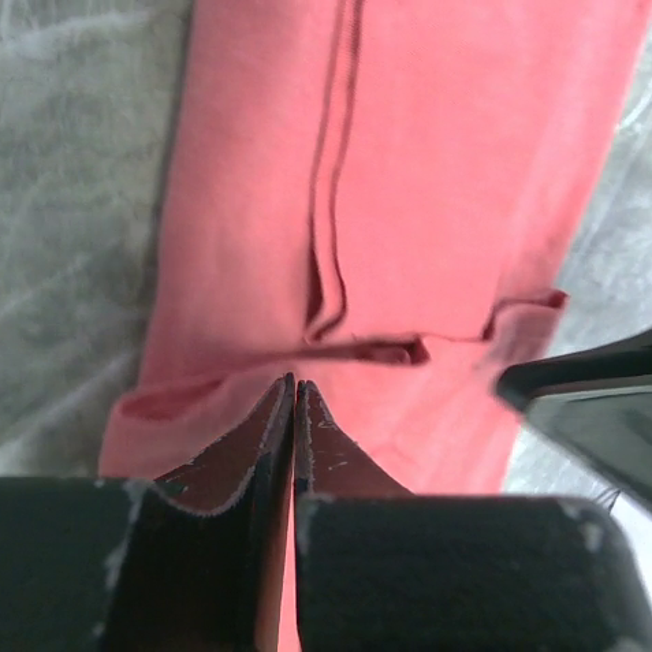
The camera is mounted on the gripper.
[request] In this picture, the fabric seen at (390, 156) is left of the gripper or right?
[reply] Right
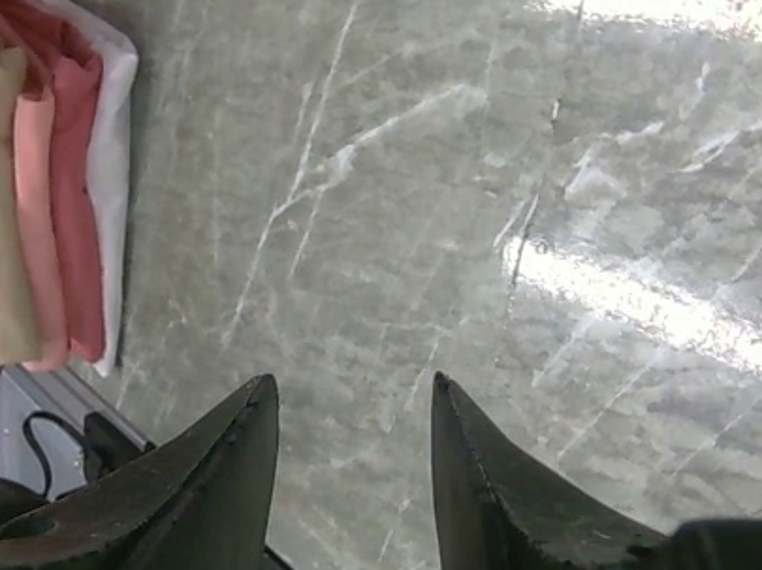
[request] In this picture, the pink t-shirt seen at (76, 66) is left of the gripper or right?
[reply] Left
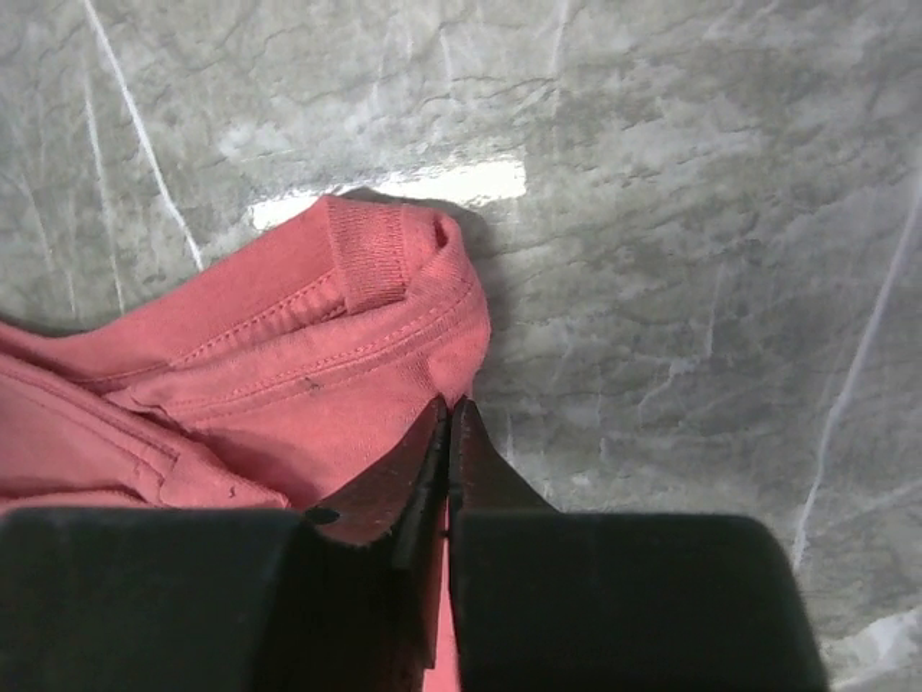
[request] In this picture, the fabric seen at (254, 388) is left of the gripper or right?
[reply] Left
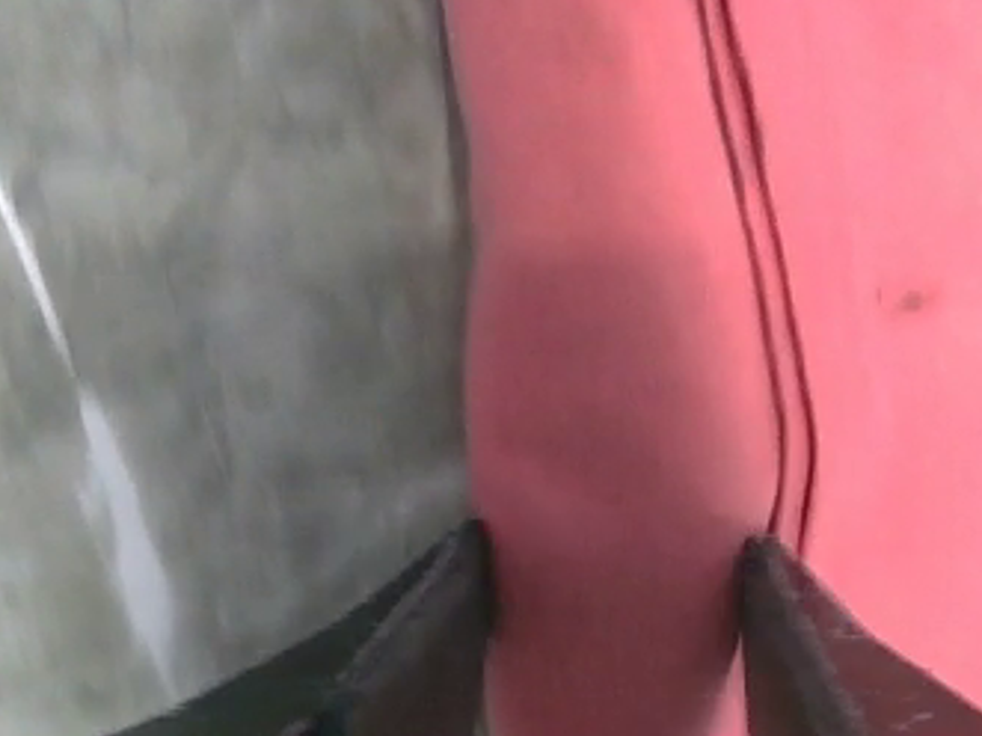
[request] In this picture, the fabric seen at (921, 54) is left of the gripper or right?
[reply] Right
